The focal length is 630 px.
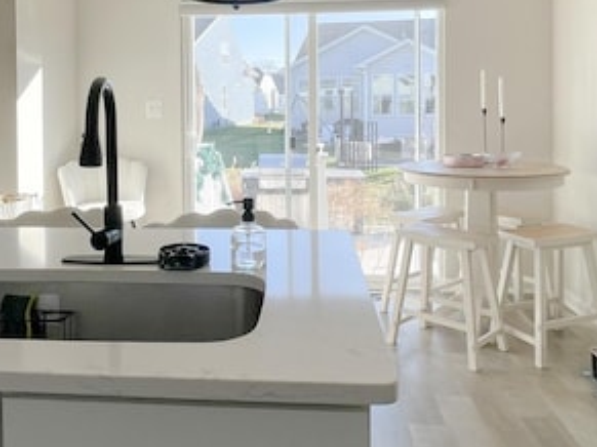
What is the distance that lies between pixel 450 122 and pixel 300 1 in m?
1.30

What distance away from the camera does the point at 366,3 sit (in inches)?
162

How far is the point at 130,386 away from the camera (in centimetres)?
83

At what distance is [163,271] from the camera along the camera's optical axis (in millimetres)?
1347

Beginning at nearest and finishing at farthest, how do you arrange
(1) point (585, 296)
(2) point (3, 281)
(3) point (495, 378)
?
(2) point (3, 281) → (3) point (495, 378) → (1) point (585, 296)

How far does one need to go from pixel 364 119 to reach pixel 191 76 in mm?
1240

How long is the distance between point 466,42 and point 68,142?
108 inches

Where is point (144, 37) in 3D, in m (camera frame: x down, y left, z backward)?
(-1.30, 1.08, -4.21)

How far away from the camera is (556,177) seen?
10.3ft

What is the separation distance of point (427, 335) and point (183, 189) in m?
1.87

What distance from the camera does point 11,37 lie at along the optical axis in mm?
3293

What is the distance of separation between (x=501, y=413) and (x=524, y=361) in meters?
0.60

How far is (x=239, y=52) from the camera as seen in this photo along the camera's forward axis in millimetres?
4325

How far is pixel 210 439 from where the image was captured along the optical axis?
0.85m

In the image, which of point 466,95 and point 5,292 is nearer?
point 5,292

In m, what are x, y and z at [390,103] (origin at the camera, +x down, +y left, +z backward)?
(-0.84, -0.62, -4.34)

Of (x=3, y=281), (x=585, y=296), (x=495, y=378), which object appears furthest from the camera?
(x=585, y=296)

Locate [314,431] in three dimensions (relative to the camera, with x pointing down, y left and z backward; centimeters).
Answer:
(25, -2, -84)

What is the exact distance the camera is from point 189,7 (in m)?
4.15

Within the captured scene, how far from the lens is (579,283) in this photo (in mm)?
3987

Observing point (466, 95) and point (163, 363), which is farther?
point (466, 95)

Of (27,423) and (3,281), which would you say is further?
(3,281)

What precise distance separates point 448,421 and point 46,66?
2940 mm
